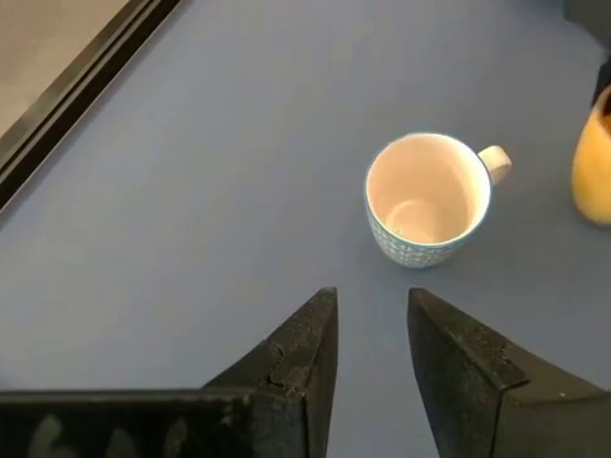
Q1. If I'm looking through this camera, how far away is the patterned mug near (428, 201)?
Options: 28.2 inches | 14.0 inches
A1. 14.0 inches

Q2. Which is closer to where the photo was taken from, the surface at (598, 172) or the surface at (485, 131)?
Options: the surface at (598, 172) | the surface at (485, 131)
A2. the surface at (598, 172)

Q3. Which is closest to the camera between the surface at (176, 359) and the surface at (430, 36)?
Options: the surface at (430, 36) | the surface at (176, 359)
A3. the surface at (176, 359)

